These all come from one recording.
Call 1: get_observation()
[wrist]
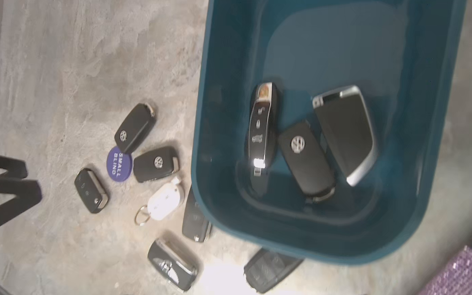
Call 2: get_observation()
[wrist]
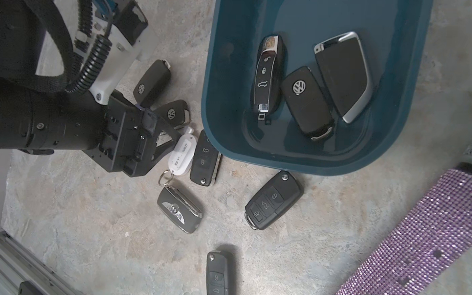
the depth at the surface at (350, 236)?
21.0 cm

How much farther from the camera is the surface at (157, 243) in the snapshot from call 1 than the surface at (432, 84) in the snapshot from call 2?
7.7 cm

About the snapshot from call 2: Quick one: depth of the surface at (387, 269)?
16.3 cm

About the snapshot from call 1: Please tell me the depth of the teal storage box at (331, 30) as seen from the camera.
22.4 cm

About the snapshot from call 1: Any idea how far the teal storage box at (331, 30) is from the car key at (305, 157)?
11.5 cm

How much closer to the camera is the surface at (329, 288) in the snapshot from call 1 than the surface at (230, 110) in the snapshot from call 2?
5.5 cm

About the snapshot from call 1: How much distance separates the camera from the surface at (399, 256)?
18.0 cm

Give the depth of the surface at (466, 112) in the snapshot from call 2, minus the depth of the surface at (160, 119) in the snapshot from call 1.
-13.1 cm

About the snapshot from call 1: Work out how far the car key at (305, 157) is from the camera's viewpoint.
20.7 cm

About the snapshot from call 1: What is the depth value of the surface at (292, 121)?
23.1 cm

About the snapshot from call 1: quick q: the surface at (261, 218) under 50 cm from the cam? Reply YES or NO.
YES

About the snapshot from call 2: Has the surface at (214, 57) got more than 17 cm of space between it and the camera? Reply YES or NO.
YES

